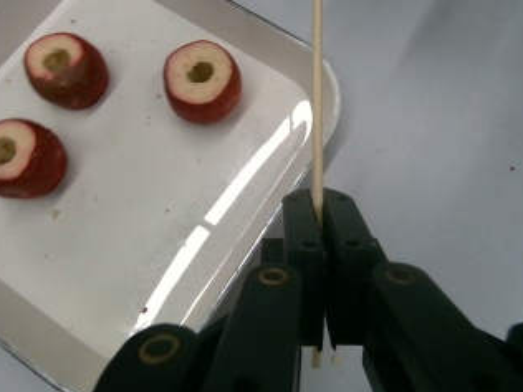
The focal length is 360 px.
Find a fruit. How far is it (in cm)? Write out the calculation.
Location: (17, 156)
Edge pixels: (16, 119), (16, 197)
Size in the image = 197 - 119 = 78 px
Actual size ≈ 2.9 cm
Distance = focal length × actual size / size in the image = 360 × 2.9 / 78 = 13.4 cm
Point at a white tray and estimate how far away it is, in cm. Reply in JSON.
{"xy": [68, 268], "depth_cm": 13.9}
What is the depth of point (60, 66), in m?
0.139
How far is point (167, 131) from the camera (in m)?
0.151
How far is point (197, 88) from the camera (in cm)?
13.4
